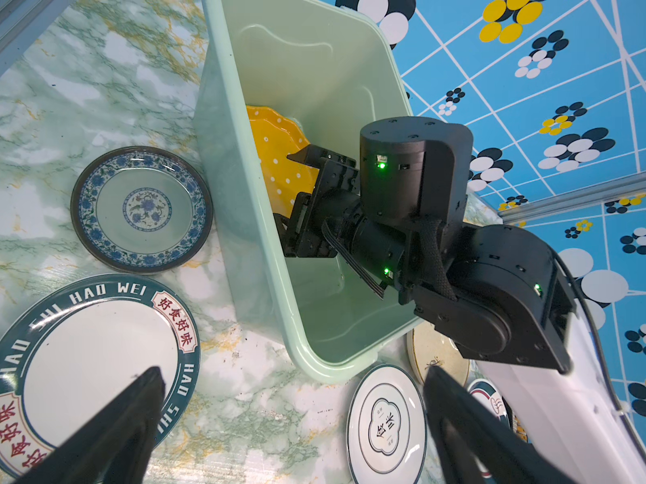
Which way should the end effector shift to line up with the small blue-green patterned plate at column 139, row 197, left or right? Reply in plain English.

For alignment with the small blue-green patterned plate at column 139, row 197, the direction of travel is left.

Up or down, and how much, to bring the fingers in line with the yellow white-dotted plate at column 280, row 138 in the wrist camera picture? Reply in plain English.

Relative to where the jaws point in the wrist view, the yellow white-dotted plate at column 280, row 138 is 0.6 cm up.

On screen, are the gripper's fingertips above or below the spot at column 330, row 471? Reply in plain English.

In the shot, the gripper's fingertips are above the spot at column 330, row 471.

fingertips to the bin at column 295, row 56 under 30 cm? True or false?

False.

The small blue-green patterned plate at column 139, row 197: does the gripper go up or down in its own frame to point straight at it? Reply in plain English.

In gripper coordinates, the vertical direction toward the small blue-green patterned plate at column 139, row 197 is down.

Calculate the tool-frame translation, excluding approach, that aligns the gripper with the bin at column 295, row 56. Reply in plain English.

Aligning the claw with the bin at column 295, row 56 in the gripper's own frame takes 0.9 cm to the right and 11.6 cm up.

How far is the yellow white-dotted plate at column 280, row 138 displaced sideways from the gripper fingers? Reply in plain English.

The side-to-side move that centers the gripper on the yellow white-dotted plate at column 280, row 138 is 1.4 cm to the left.

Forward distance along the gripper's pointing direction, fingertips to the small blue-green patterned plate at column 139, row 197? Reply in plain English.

In the gripper's forward direction, the gap from the tips to the small blue-green patterned plate at column 139, row 197 measures 26.1 cm.

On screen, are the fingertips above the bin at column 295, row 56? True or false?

False.

